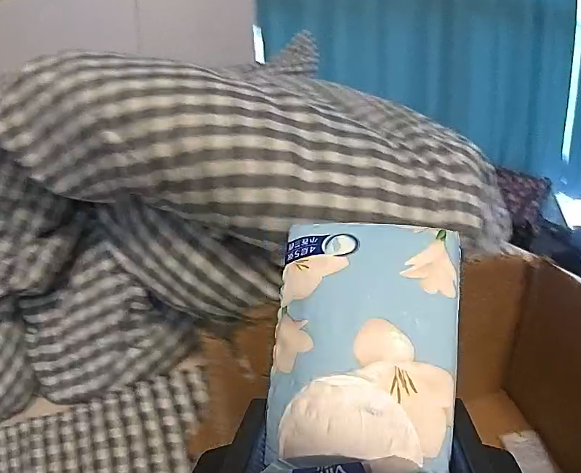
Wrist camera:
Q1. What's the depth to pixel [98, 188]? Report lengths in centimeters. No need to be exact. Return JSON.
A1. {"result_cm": 34}

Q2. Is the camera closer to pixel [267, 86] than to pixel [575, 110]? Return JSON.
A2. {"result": true}

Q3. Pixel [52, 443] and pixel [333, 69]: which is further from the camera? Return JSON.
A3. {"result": "pixel [333, 69]"}

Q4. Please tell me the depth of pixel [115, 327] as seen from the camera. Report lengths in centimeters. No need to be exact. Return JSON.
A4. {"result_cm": 42}

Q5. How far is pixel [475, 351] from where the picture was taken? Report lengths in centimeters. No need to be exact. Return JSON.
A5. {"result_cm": 33}

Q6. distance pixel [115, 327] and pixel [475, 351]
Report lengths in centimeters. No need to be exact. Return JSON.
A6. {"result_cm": 34}

